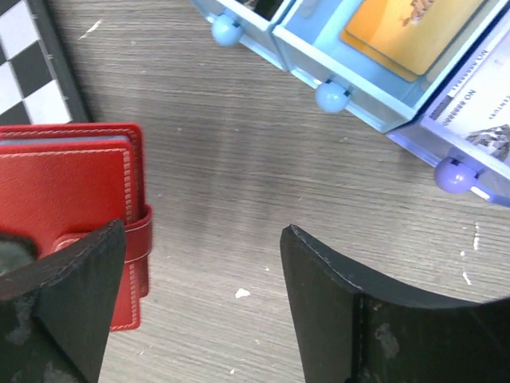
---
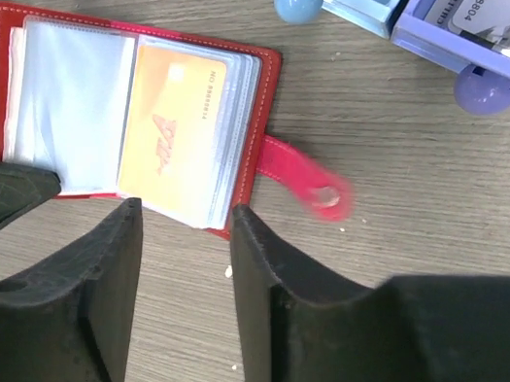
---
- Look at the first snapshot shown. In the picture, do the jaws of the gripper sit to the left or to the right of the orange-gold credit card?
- Left.
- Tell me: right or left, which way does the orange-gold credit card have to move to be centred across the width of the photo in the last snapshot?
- Right.
